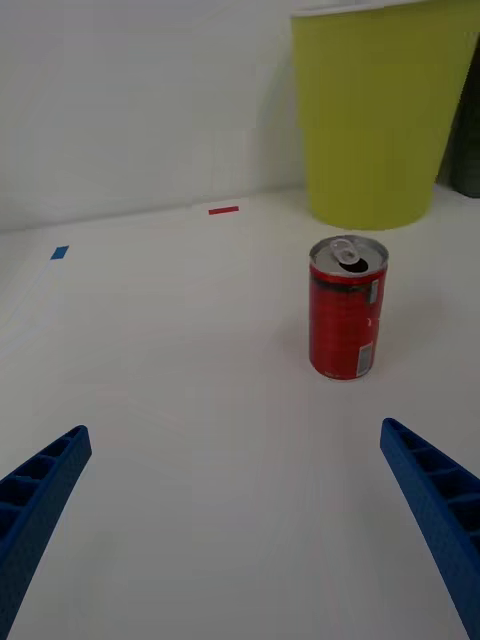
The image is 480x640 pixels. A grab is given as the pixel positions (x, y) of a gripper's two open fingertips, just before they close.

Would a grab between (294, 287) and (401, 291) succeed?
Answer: Yes

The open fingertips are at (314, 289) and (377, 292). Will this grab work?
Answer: No

